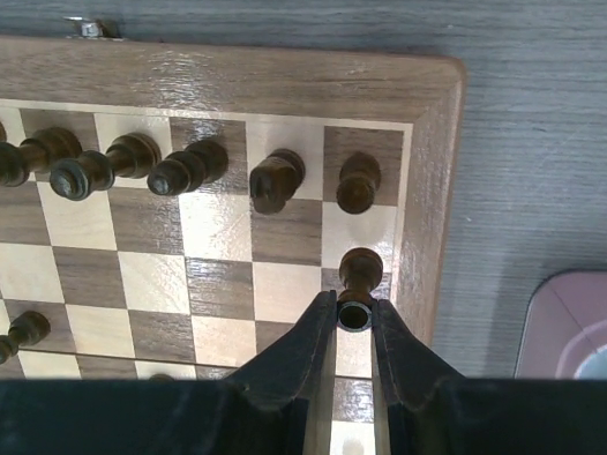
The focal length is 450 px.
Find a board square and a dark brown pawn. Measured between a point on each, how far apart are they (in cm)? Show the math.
Board square: at (145, 218), depth ≈ 19.3 cm
Dark brown pawn: at (30, 328), depth ≈ 20.8 cm
Gap across the image ≈ 7.9 cm
Depth gap = 20.8 − 19.3 = 1.5 cm
Straight-line distance = √(gap across the image² + depth gap²) = √(7.9² + 1.5²) = 8.0 cm
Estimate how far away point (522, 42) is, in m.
0.18
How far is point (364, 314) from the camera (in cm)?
14.8
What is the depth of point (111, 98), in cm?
17.4
